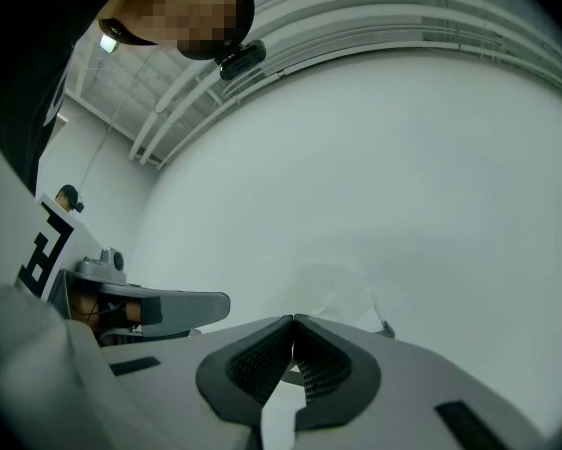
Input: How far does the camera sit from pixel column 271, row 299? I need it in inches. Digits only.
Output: 12.2
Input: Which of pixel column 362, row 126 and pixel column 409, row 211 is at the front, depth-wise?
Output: pixel column 409, row 211
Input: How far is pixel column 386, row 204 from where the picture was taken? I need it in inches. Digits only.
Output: 10.6
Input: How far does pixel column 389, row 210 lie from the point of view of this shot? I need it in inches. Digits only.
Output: 10.3
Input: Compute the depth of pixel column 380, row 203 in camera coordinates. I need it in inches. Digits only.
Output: 10.8
